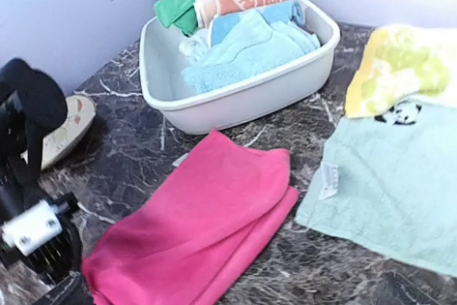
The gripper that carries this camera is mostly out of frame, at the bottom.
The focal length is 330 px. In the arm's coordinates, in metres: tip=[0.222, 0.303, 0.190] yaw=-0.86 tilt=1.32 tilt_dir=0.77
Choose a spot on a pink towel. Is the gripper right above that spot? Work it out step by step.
Pink towel: at (162, 263)
Where the gripper would land: below the image
Offset right in the image ≈ -0.109 m
Offset up in the image ≈ 0.105 m
Image right, in the arm's axes = (cos(yaw), sin(yaw)) = (cos(-0.86), sin(-0.86)) = (0.652, -0.758)
Image up, in the arm's axes = (-sin(yaw), cos(yaw)) = (0.758, 0.652)
Move = offset right × image right + offset up × image up = -0.109 × (0.652, -0.758) + 0.105 × (0.758, 0.652) = (0.009, 0.151) m
New position = tip + move = (0.222, 0.303) + (0.009, 0.151) = (0.231, 0.454) m
Length of the move = √(0.009² + 0.151²) = 0.151 m
Lined up (within 0.02 m)? 0.151 ≥ 0.02, so no
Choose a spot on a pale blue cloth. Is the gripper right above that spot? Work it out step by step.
Pale blue cloth: at (444, 193)
Where the gripper would land: below the image
Offset right in the image ≈ 0.175 m
Offset up in the image ≈ 0.132 m
Image right, in the arm's axes = (cos(yaw), sin(yaw)) = (cos(-0.86), sin(-0.86)) = (0.652, -0.758)
Image up, in the arm's axes = (-sin(yaw), cos(yaw)) = (0.758, 0.652)
Move = offset right × image right + offset up × image up = 0.175 × (0.652, -0.758) + 0.132 × (0.758, 0.652) = (0.214, -0.047) m
New position = tip + move = (0.222, 0.303) + (0.214, -0.047) = (0.436, 0.256) m
Length of the move = √(0.214² + (-0.047)²) = 0.219 m
Lined up (within 0.02 m)? 0.219 ≥ 0.02, so no
